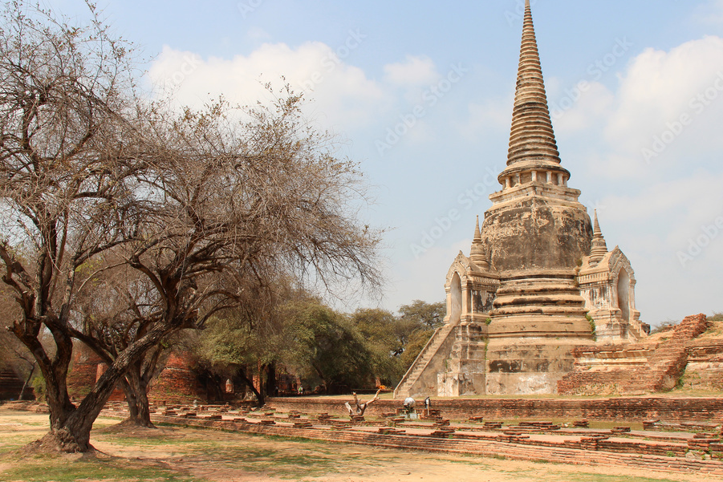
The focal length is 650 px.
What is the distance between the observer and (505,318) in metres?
25.3

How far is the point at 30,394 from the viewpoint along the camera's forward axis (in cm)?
3785

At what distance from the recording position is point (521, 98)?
28766mm

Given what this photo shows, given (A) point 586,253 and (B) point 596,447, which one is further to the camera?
(A) point 586,253

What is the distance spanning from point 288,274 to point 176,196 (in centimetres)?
260

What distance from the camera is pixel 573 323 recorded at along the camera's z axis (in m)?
24.1

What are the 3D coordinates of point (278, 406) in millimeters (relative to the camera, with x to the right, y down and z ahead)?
(-3255, 6512, 25790)

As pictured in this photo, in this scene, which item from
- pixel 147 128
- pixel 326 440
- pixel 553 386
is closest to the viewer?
pixel 147 128

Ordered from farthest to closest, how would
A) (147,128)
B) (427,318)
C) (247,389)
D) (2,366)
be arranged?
(427,318)
(247,389)
(2,366)
(147,128)

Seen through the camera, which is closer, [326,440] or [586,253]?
[326,440]

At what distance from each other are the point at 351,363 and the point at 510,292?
371 inches

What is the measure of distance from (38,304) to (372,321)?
1509 inches

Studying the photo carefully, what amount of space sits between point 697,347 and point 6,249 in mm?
17498

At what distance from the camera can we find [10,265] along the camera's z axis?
9899mm

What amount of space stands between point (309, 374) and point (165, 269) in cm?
2452

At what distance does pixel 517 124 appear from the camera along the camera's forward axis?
28.4 m

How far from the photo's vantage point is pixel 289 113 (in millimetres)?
10079

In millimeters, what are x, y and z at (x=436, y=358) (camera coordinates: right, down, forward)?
(2785, 4369, 24358)

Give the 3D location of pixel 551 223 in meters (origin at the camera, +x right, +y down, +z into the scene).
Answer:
(7.53, -0.70, 25.79)

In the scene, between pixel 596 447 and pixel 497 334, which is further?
pixel 497 334

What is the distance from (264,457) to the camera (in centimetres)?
1160

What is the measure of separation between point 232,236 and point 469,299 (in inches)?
692

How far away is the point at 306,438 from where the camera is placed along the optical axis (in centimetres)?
1512
